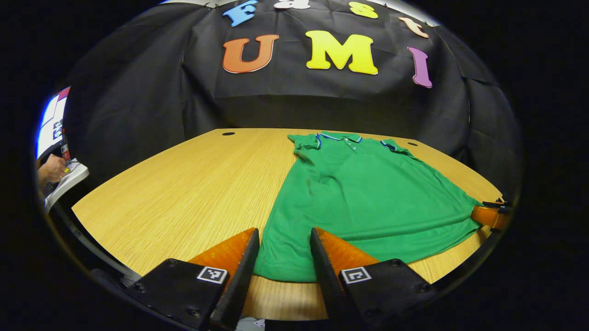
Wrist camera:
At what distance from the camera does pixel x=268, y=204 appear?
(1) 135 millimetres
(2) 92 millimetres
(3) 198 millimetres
3
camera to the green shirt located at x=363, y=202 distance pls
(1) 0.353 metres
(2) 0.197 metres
2
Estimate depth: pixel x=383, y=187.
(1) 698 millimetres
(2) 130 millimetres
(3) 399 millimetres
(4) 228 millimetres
4
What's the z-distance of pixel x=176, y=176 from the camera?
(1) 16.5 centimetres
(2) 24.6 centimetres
2
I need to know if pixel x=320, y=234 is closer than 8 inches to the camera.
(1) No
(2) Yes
2
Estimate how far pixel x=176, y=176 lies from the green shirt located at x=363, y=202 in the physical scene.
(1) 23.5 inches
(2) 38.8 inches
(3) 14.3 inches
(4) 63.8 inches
3
